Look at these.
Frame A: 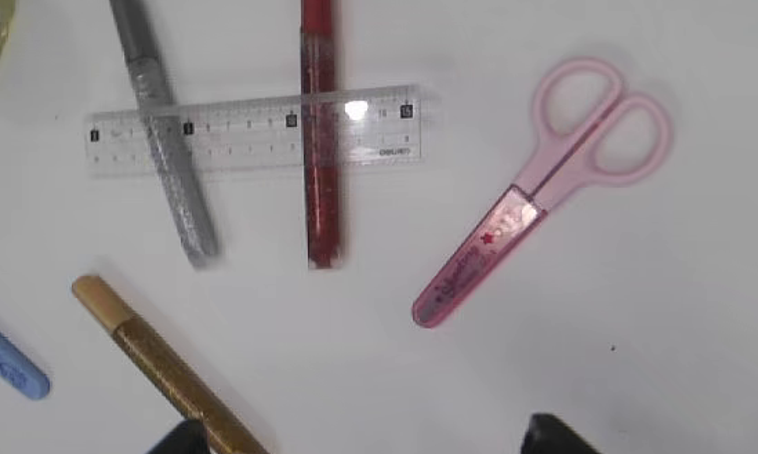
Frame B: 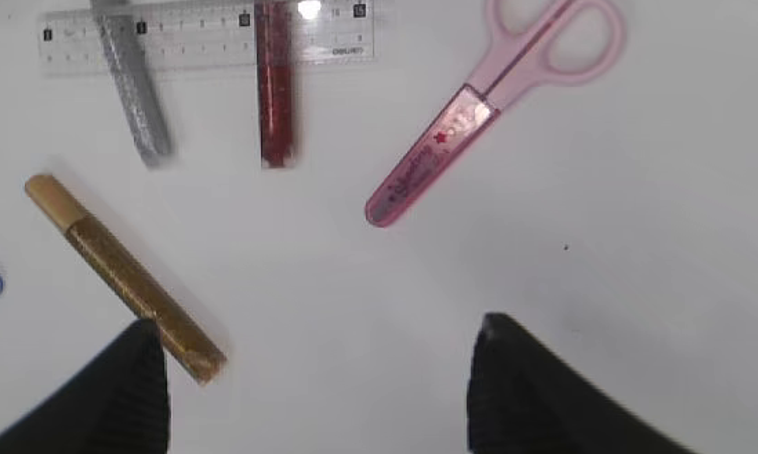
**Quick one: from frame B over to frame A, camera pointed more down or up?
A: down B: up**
B

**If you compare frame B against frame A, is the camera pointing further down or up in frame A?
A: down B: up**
B

